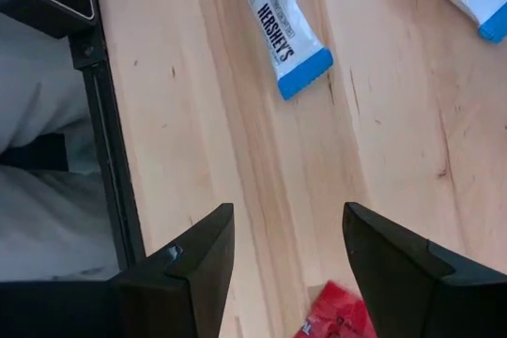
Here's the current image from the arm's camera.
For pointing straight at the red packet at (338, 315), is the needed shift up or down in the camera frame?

down

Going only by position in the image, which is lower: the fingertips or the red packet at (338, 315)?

the red packet at (338, 315)

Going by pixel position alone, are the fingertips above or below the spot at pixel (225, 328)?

above

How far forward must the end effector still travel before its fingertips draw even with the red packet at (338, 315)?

3.3 cm

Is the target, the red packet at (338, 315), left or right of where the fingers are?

right

